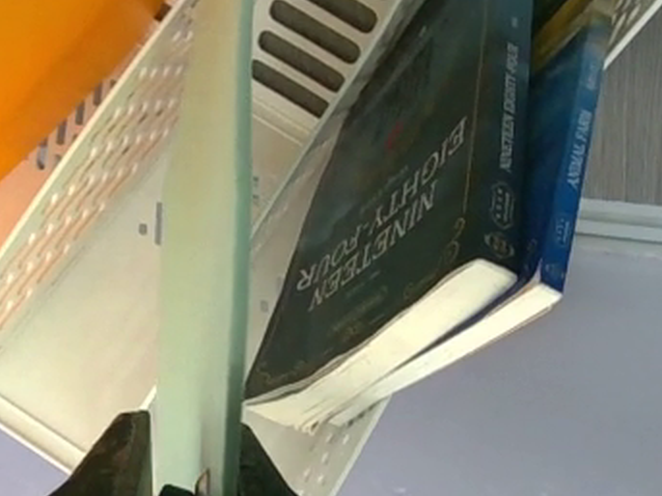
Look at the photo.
Need the farther of the spot at 319,491 and the spot at 535,489 from the camera. Answer: spot at 535,489
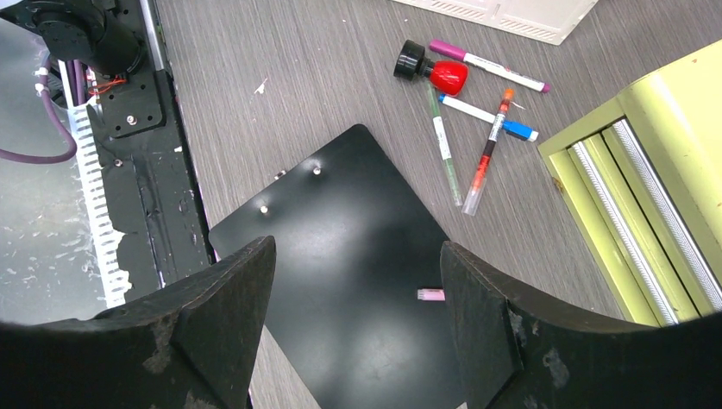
Need the farther of the spot at 448,197 and the spot at 694,113 from the camera. Answer: spot at 448,197
